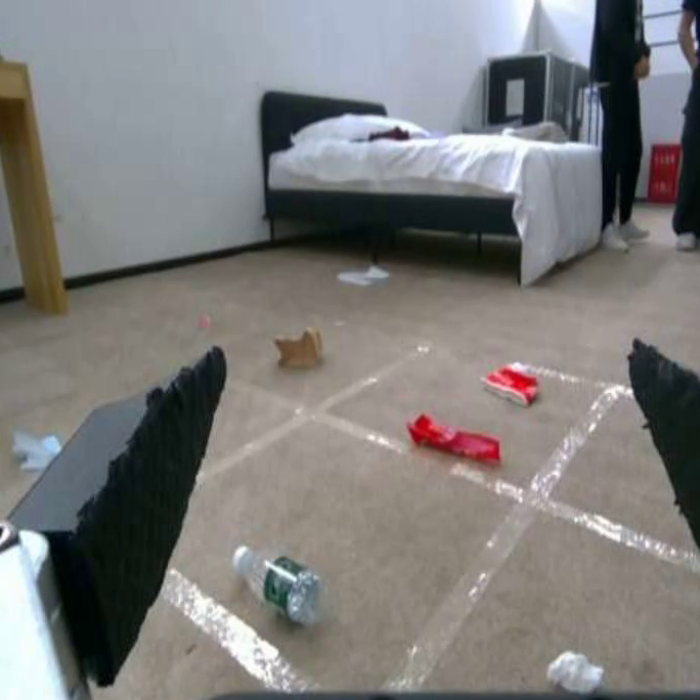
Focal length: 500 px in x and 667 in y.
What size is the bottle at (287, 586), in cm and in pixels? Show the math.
Actual size ≈ 16.3 cm
Edge pixels: (234, 551), (319, 607)
Size in pixels = sqrt((319 - 234)^2 + (607 - 551)^2) = 102 px
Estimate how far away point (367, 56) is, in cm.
429.9
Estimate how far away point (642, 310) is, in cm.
213.3
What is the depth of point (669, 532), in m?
0.894
